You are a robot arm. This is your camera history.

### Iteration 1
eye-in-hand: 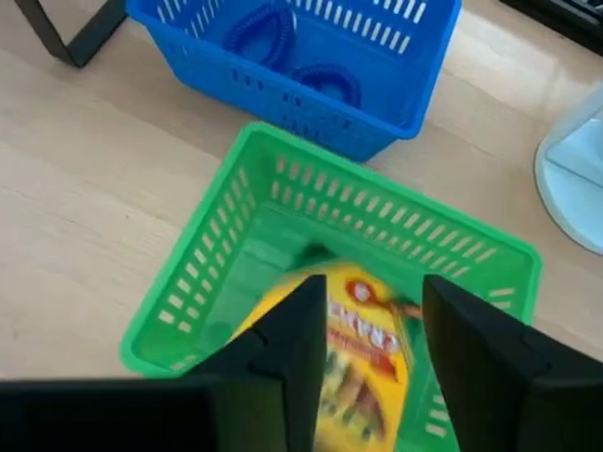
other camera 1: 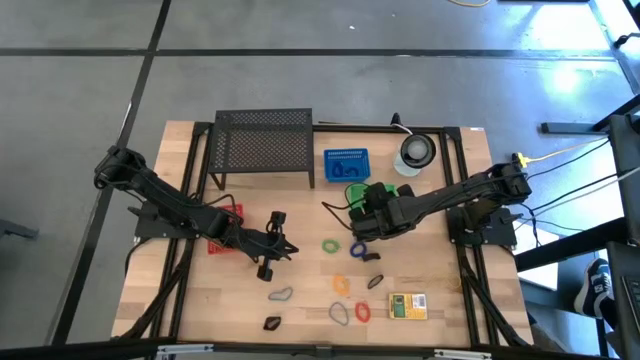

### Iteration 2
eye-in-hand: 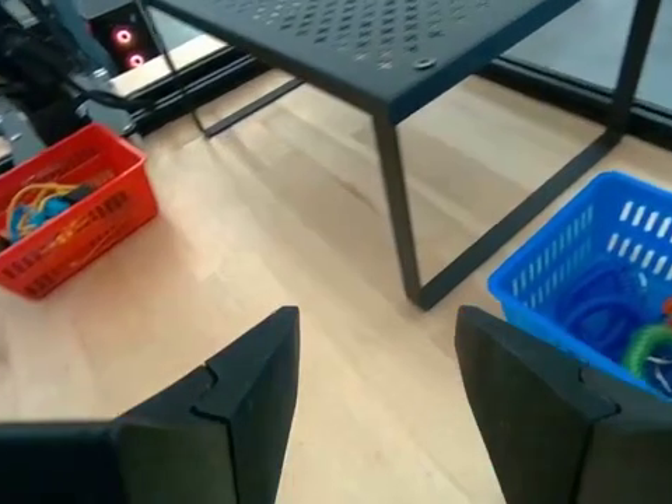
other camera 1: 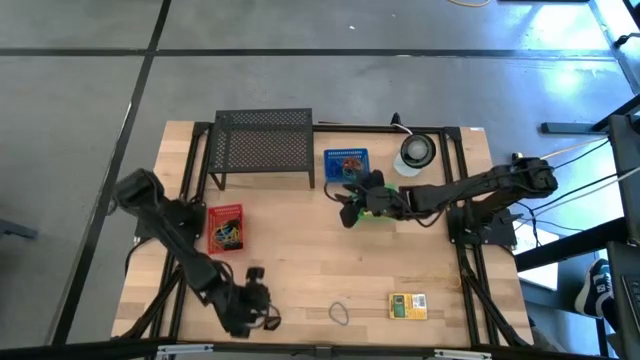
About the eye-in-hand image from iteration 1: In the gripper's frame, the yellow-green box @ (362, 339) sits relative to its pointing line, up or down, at 0.05 m down.
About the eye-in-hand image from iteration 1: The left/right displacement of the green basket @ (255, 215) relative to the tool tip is 0.06 m left.
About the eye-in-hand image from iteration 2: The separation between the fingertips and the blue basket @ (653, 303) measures 0.22 m.
